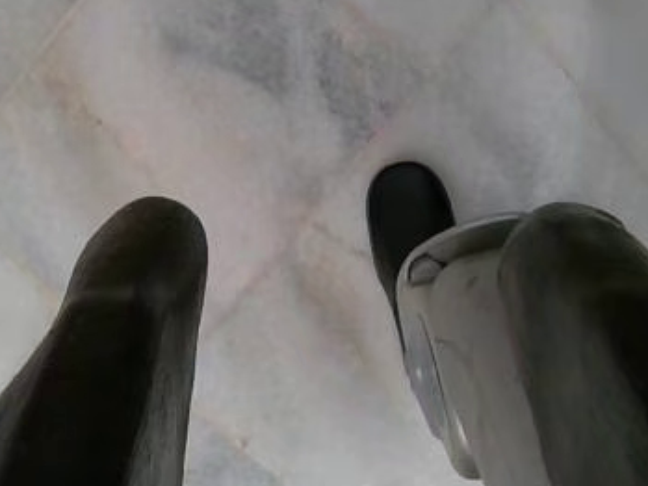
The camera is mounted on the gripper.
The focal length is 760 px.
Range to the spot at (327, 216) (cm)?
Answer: Close to 64.0 cm.
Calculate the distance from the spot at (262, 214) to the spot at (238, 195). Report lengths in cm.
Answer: Looks like 2.6 cm.
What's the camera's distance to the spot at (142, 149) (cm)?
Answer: It's about 64.3 cm away.
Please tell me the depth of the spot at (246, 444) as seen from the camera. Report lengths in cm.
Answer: Its depth is about 67.0 cm.
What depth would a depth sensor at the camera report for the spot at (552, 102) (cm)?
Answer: I'd say 61.9 cm.
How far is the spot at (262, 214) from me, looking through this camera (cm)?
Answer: It's 64.4 cm away.
